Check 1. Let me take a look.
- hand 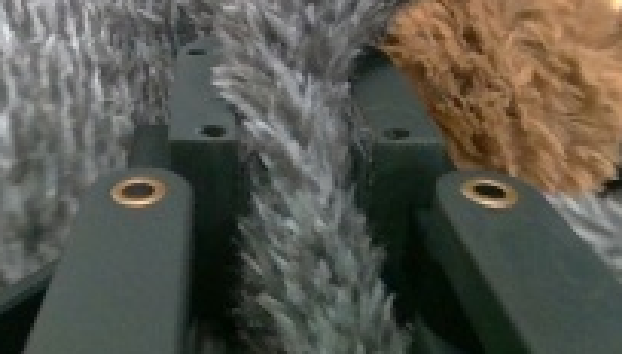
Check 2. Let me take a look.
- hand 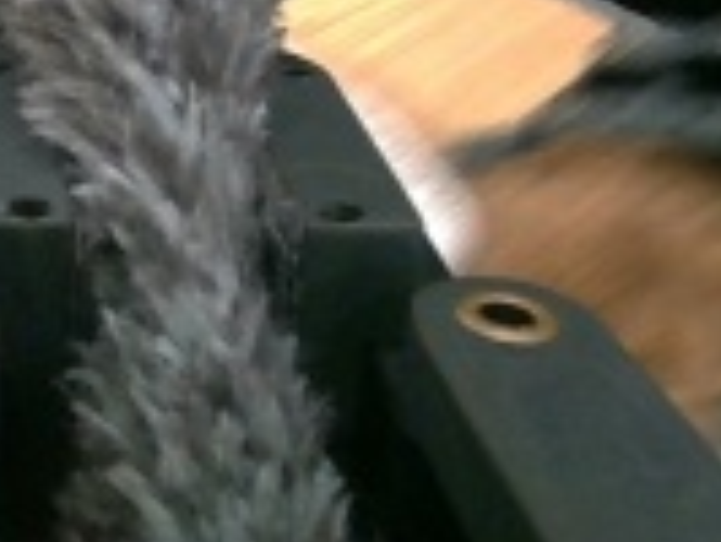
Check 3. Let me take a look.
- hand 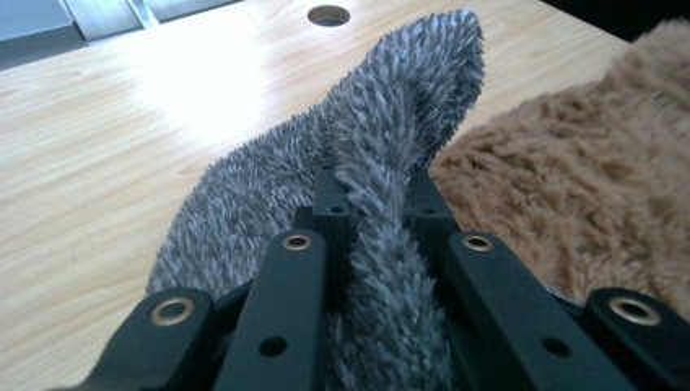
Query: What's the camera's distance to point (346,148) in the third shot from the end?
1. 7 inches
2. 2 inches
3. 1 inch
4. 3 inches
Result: 4
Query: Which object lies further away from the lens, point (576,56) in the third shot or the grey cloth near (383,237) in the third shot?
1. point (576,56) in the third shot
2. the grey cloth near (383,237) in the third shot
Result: 1
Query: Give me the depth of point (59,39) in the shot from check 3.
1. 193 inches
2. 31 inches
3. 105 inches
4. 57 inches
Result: 4
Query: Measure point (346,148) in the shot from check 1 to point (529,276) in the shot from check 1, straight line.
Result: 1 inch
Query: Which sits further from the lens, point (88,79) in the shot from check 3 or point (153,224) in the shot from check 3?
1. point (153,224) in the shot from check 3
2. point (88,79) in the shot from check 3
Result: 2
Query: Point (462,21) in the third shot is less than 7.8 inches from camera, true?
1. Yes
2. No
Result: 1
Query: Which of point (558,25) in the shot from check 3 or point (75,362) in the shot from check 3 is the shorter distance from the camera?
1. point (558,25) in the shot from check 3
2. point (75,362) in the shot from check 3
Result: 2
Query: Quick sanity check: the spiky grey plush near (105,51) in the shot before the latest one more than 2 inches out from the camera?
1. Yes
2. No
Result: 1
